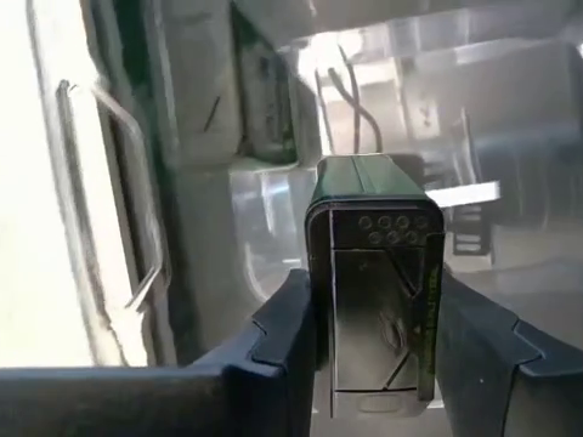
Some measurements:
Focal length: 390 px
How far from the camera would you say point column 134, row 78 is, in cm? I'd say 22.0 centimetres.
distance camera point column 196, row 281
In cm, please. It's roughly 23.7 centimetres from the lens.
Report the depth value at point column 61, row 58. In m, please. Around 0.231 metres.
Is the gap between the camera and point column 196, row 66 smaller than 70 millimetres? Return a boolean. False
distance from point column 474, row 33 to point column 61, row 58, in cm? Roughly 22.2 centimetres.
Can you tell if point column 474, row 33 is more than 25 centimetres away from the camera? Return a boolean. False
